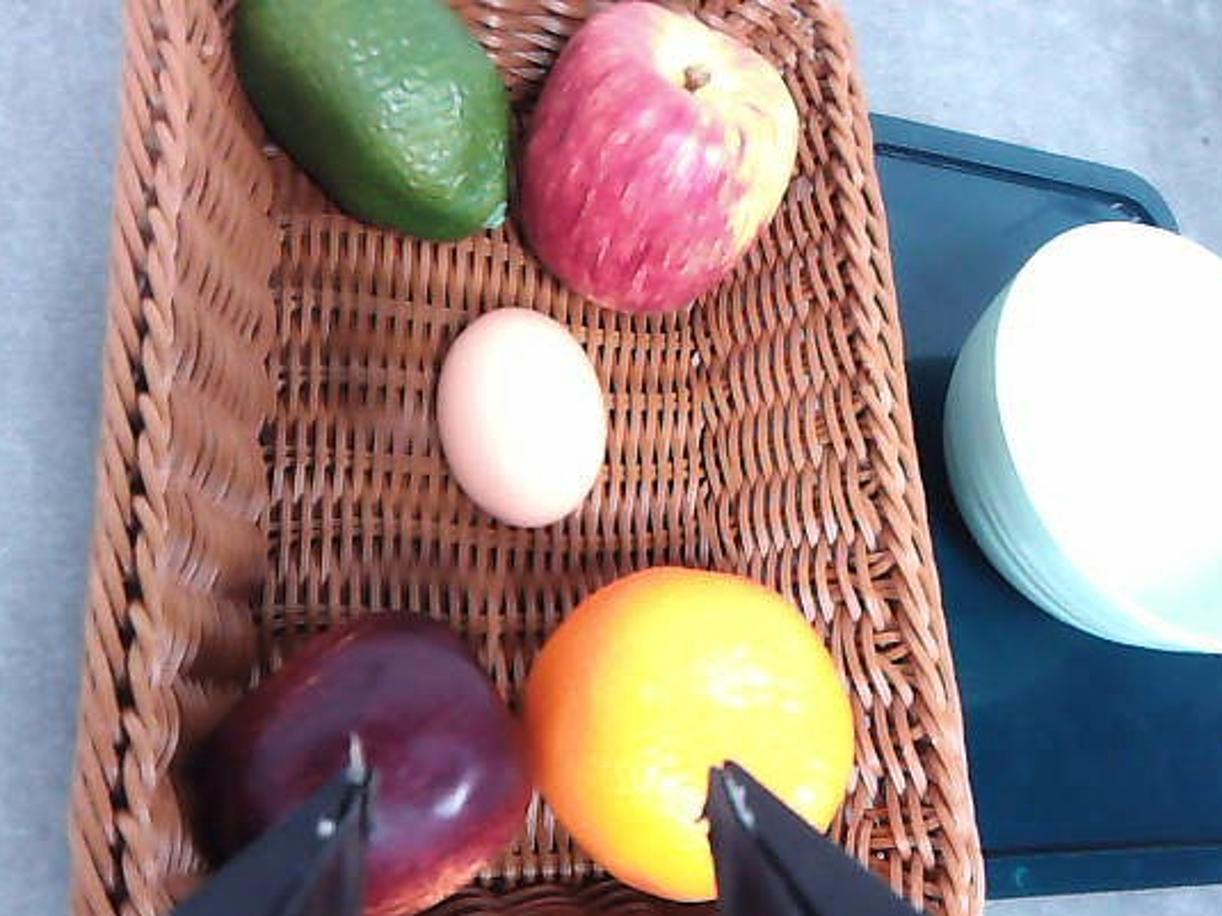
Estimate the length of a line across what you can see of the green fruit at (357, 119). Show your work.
Physical size ≈ 6.4 cm
Endpoints: (263, 119), (508, 119)
Size in the image = 508 - 263 = 245 px
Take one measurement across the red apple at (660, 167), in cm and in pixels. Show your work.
Physical size ≈ 6.6 cm
Endpoints: (540, 102), (763, 223)
Size in the image = sqrt((763 - 540)^2 + (223 - 102)^2) = 254 px
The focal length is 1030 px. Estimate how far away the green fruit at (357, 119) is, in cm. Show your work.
Depth = focal length * physical size / size in the image = 1030 * 6.4 / 245 = 26.9 cm
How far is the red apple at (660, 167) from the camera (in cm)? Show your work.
Depth = focal length * physical size / size in the image = 1030 * 6.6 / 254 = 26.8 cm
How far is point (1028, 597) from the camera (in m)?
0.328
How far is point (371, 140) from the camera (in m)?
0.258
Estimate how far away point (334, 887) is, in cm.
10.4
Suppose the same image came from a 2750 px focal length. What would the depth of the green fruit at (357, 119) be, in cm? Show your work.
Depth = focal length * physical size / size in the image = 2750 * 6.4 / 245 = 71.8 cm
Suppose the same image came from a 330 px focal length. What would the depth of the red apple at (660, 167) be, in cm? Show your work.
Depth = focal length * physical size / size in the image = 330 * 6.6 / 254 = 8.6 cm
